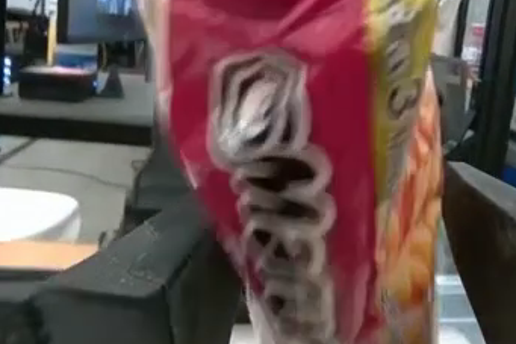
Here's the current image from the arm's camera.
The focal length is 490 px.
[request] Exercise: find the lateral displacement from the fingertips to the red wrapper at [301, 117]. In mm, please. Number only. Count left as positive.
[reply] 10
